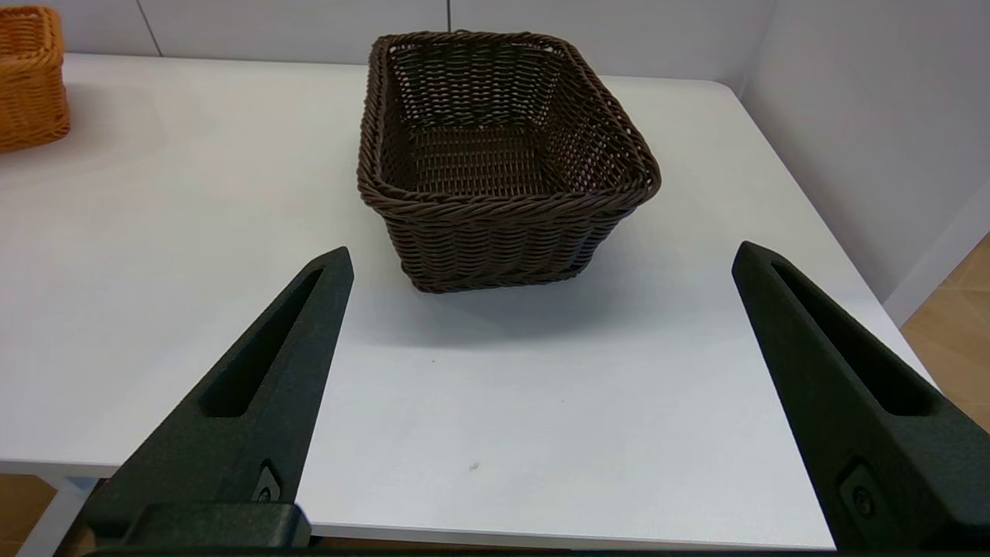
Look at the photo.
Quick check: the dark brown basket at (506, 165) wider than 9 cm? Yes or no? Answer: yes
